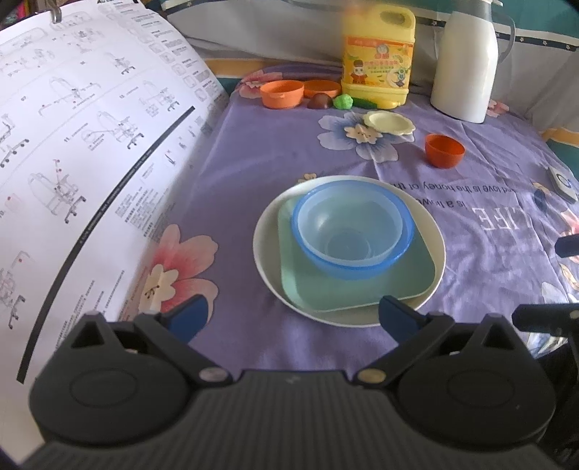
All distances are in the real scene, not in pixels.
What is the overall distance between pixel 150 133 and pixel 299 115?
0.274m

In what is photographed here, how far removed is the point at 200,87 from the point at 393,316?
24.99 inches

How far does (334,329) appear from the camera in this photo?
212mm

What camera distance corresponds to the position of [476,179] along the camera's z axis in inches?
13.23

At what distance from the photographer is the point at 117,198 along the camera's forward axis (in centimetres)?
29.8

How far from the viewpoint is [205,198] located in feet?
1.121

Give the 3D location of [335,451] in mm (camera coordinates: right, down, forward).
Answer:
(8, 40, 37)

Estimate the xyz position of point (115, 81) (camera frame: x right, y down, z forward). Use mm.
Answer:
(-305, -263, 337)

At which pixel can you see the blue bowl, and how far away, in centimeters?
[353,227], 26.7 centimeters

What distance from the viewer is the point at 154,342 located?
0.236 ft

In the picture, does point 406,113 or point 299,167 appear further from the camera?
point 406,113

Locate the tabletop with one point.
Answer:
[253,162]

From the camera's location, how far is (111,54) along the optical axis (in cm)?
34.0

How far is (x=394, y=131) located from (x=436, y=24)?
395 millimetres

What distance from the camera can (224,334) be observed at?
0.726 feet

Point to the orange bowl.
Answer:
[444,150]

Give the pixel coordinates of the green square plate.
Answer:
(362,293)

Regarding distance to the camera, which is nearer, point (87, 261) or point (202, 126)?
point (87, 261)

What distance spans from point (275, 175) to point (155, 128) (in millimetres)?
230

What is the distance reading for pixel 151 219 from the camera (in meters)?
0.333

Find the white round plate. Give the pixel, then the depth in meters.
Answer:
(266, 260), 0.250 meters

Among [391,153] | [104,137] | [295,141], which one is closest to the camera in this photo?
[104,137]
